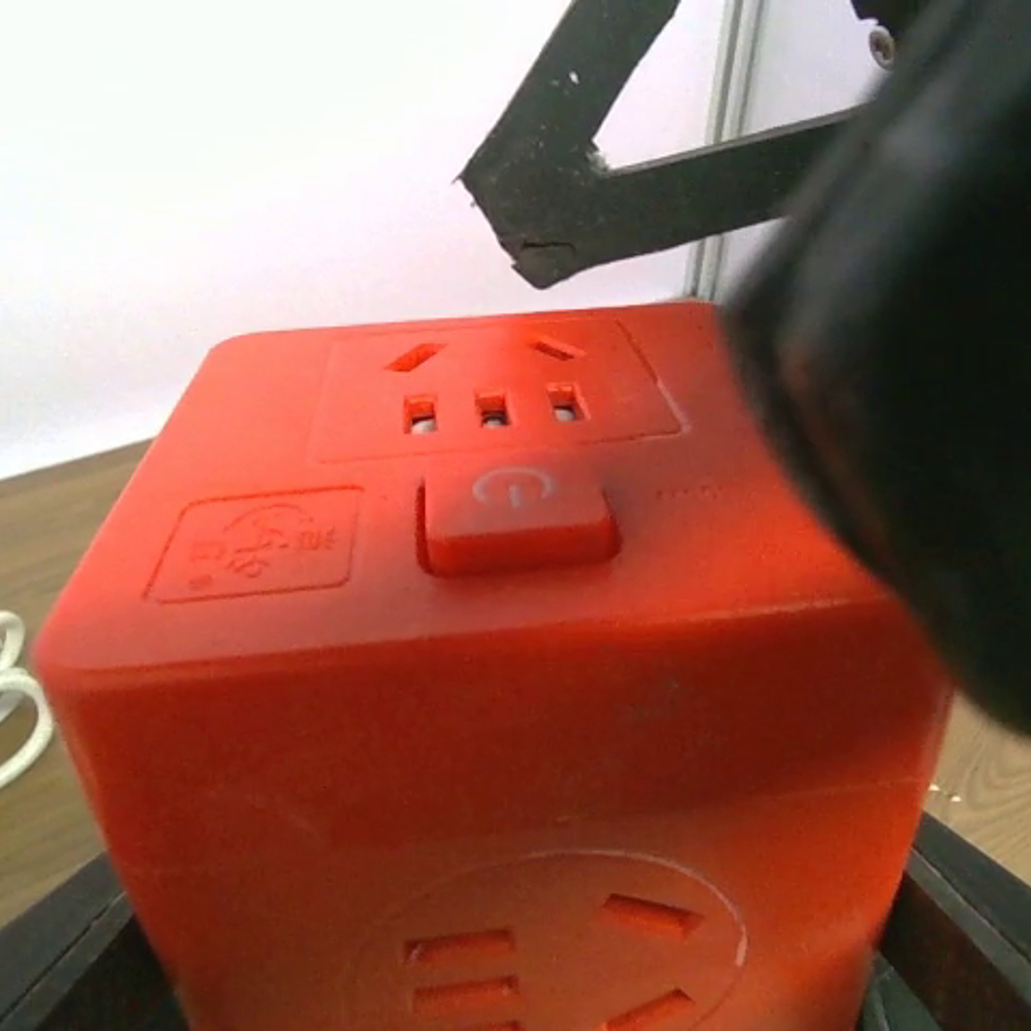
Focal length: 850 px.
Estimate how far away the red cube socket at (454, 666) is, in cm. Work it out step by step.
Actual size ≈ 5.3 cm
Endpoints: (37, 666), (939, 666)
Apparent size = 939 - 37 = 902 px
Depth = focal length * actual size / apparent size = 850 * 5.3 / 902 = 5.0 cm
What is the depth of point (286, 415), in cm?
7.0
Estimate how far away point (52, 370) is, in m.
0.543
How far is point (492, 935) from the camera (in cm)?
6.2
